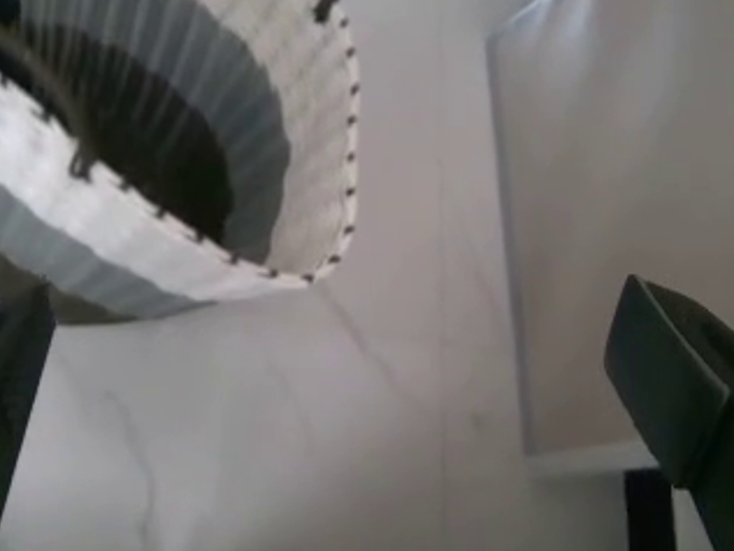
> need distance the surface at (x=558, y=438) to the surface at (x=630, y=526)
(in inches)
9.4 in
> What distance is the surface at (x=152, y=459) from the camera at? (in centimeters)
94.2 cm
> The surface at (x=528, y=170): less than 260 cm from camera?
Yes
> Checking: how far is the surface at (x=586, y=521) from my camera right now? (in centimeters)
126.4 cm
